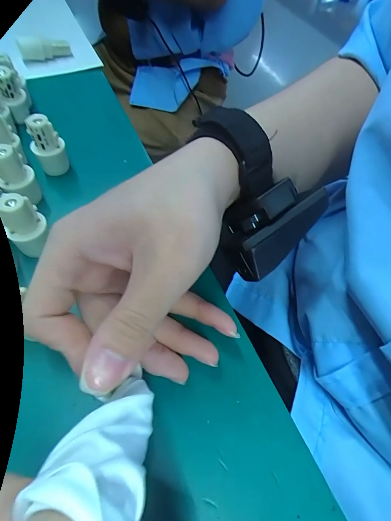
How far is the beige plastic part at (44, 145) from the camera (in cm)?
22.7
